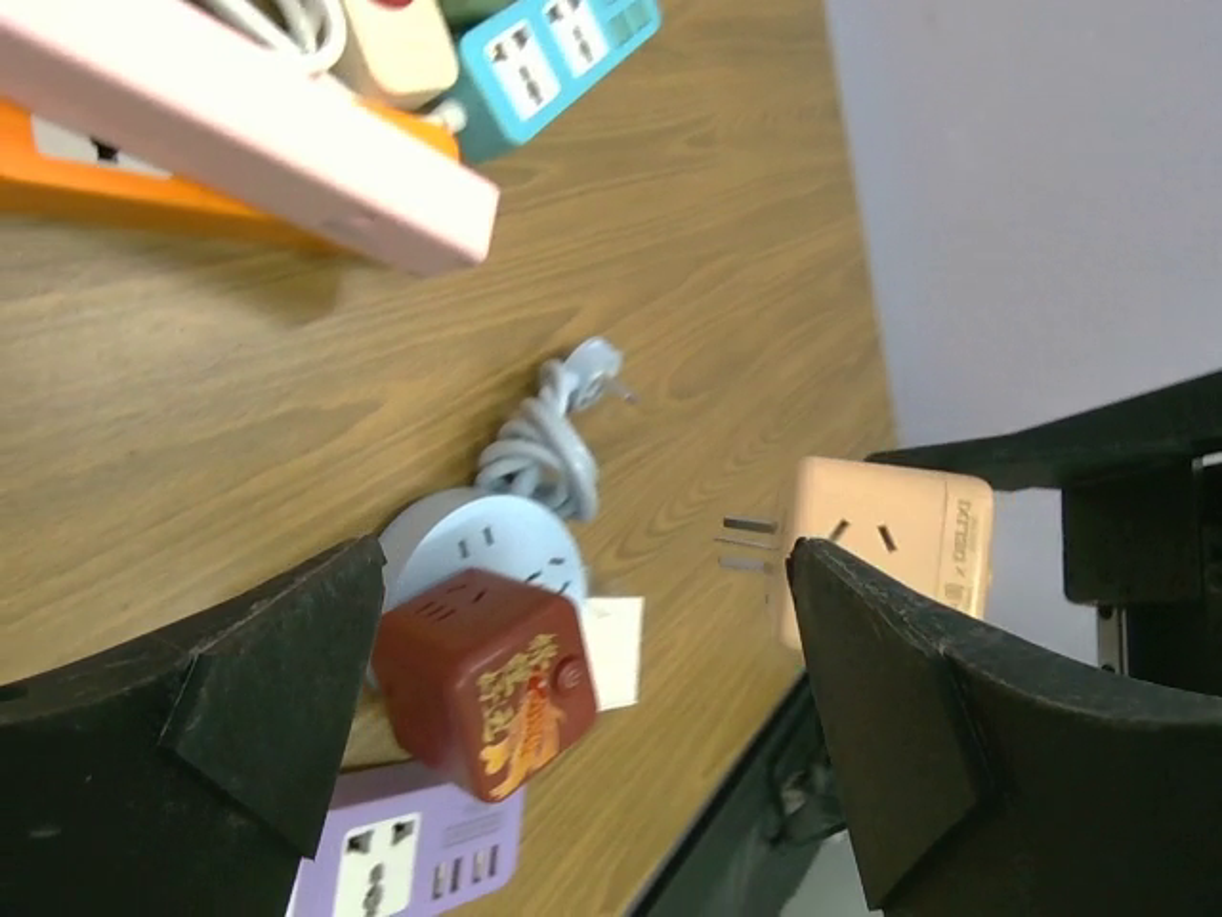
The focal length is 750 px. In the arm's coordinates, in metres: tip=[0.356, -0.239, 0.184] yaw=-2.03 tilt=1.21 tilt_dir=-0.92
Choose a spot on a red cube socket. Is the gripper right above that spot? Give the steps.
Red cube socket: at (482, 669)
Going straight down, the gripper lands at: (230, 551)
Offset right in the picture ≈ 0.043 m
Offset up in the picture ≈ -0.037 m
Picture right, in the arm's axes = (cos(yaw), sin(yaw)) = (cos(-2.03), sin(-2.03)) = (-0.443, -0.896)
Picture up, in the arm's axes = (-sin(yaw), cos(yaw)) = (0.896, -0.443)
Move = offset right × picture right + offset up × picture up = 0.043 × (-0.443, -0.896) + (-0.037) × (0.896, -0.443) = (-0.052, -0.022) m
New position = tip + move = (0.356, -0.239) + (-0.052, -0.022) = (0.304, -0.261) m
Length of the move = √((-0.052)² + (-0.022)²) = 0.056 m
Lined up (within 0.02 m)? 0.056 ≥ 0.02, so no
